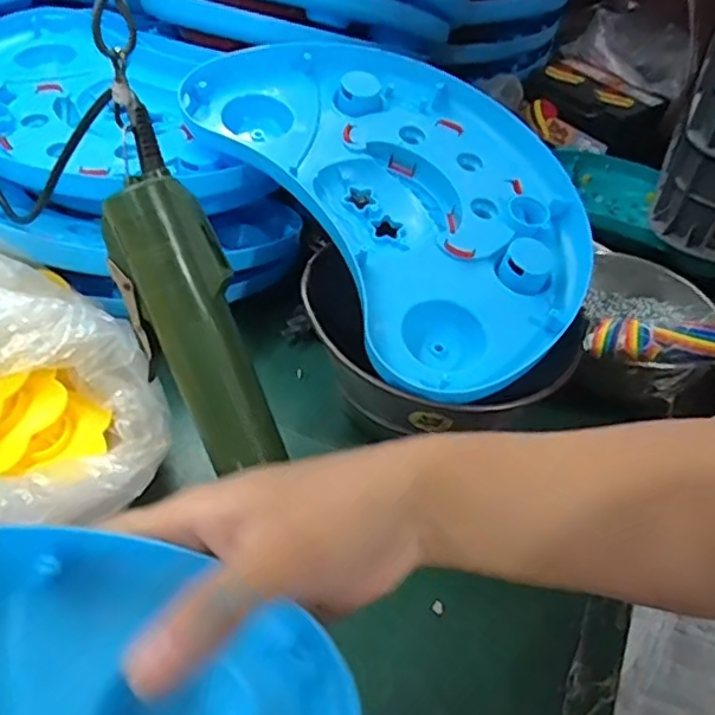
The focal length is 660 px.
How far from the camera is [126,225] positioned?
1.090ft

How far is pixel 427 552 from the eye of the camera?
27.1cm

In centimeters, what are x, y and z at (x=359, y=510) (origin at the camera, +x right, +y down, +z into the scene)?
(0.1, 5.5, 23.8)

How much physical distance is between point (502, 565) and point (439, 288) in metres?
0.213

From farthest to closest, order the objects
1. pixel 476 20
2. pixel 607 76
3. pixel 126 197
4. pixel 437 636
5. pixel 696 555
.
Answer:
pixel 607 76 > pixel 476 20 > pixel 437 636 > pixel 126 197 > pixel 696 555

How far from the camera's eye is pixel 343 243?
1.449ft

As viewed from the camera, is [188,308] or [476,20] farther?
[476,20]

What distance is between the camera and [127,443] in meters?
0.402

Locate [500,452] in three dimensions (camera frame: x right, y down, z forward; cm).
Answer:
(6.3, 4.2, 29.2)

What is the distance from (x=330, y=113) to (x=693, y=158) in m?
0.314

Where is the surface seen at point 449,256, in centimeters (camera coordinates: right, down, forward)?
(6.5, -7.2, 46.8)

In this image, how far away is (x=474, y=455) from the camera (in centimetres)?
28.6

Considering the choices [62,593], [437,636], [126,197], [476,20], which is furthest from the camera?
[476,20]

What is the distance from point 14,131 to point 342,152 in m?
0.256

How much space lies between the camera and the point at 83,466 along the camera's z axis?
1.241 feet

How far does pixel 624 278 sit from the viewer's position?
0.587m

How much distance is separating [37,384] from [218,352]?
0.143 meters

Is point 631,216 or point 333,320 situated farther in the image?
point 631,216

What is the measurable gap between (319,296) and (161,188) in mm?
205

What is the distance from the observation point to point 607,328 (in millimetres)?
431

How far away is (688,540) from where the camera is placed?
290 mm

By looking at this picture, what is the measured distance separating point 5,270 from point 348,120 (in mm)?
273

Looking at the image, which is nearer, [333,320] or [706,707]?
[333,320]
